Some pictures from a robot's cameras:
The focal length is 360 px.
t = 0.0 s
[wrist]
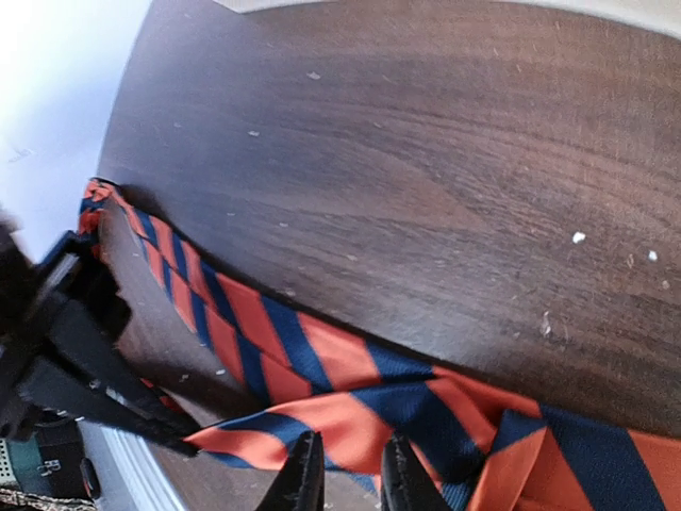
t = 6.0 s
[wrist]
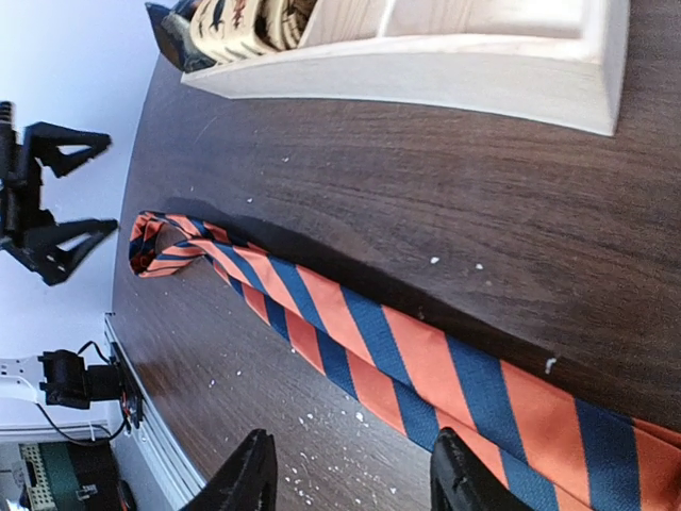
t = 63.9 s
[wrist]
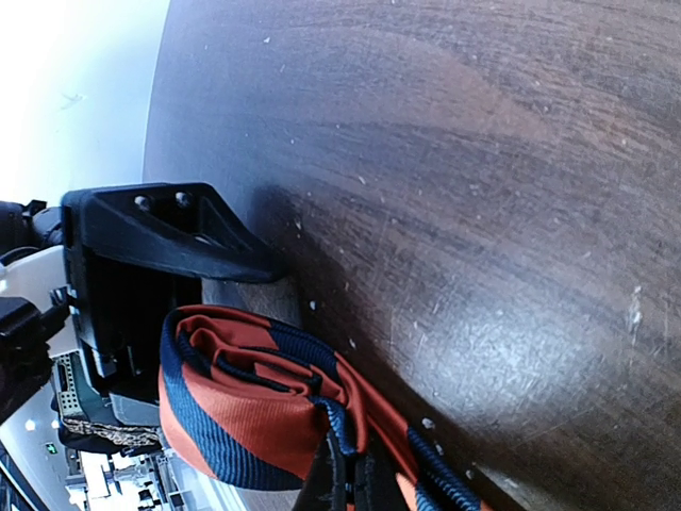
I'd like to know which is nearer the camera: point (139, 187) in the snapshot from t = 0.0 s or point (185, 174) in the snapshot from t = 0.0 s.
point (185, 174) in the snapshot from t = 0.0 s
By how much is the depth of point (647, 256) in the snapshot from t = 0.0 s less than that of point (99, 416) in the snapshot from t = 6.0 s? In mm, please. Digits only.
583
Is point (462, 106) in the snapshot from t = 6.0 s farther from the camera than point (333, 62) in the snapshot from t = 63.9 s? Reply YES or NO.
YES
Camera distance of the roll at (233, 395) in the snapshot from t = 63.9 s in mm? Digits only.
86
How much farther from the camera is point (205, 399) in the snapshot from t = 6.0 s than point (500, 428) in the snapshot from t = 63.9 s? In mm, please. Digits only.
235
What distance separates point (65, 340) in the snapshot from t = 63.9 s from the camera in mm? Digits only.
132
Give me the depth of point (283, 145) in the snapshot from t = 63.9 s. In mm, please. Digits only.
130
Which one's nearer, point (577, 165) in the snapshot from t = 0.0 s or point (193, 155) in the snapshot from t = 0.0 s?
point (577, 165) in the snapshot from t = 0.0 s
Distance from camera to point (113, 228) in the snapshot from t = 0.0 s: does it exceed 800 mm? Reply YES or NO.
NO
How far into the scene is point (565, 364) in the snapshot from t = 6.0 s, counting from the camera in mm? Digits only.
113
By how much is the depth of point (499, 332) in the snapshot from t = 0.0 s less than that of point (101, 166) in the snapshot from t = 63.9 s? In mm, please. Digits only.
452
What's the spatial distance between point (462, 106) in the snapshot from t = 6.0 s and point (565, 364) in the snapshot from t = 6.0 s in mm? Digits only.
116
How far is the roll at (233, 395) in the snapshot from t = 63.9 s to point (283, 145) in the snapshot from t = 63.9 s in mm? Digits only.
89
